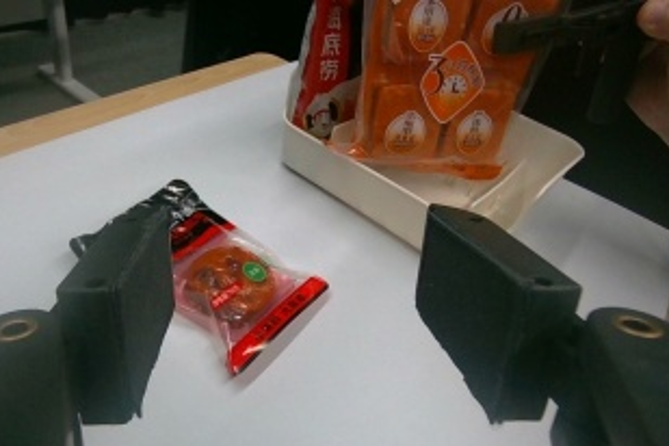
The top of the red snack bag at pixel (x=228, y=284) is 24 millimeters above the table.
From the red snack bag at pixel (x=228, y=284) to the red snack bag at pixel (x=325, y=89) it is 206 millimeters.
